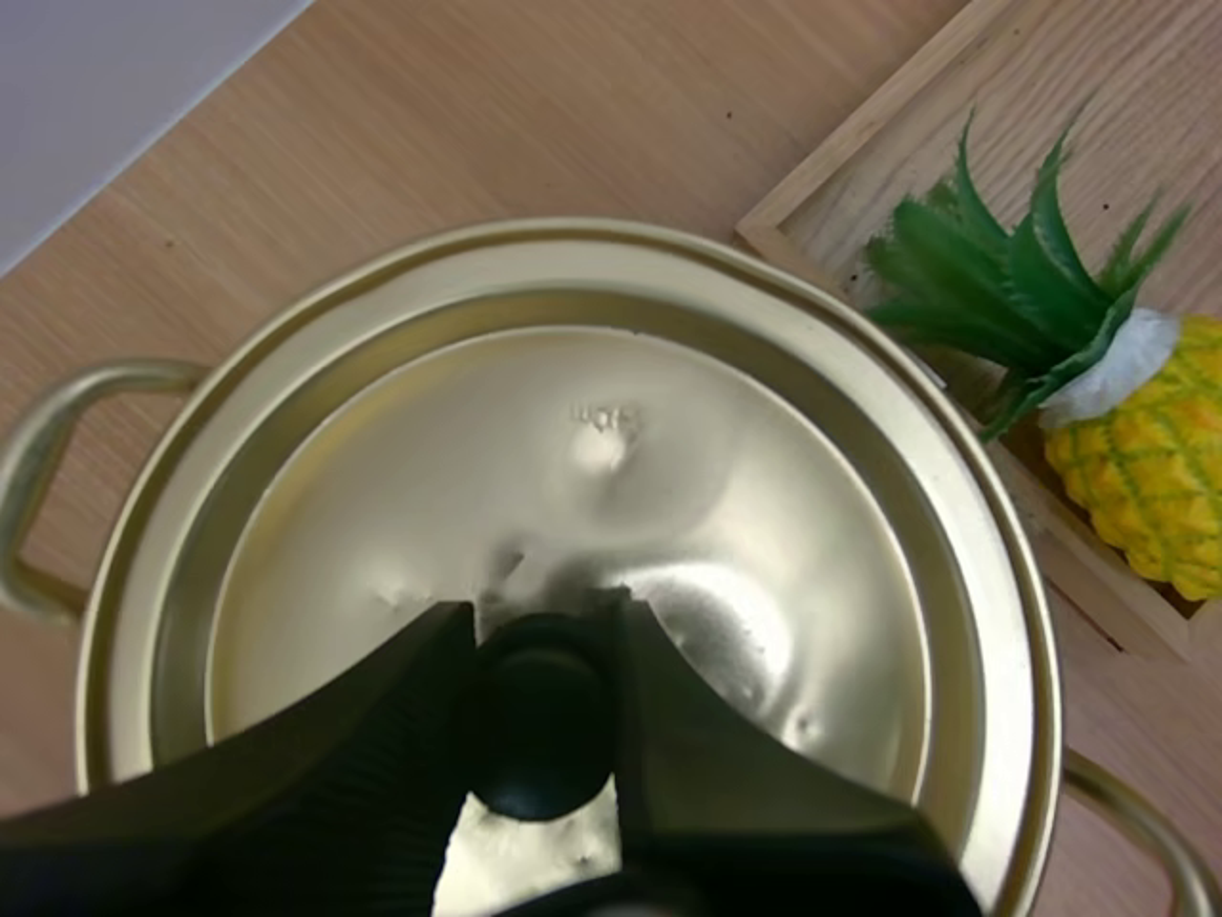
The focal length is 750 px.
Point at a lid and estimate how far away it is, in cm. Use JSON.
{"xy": [520, 415], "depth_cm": 14.3}
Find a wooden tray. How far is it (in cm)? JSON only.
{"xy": [1024, 62], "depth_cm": 21.8}
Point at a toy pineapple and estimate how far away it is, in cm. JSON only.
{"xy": [1121, 377], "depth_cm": 15.9}
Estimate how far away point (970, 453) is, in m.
0.14
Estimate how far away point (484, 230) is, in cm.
13.6
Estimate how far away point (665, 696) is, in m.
0.09
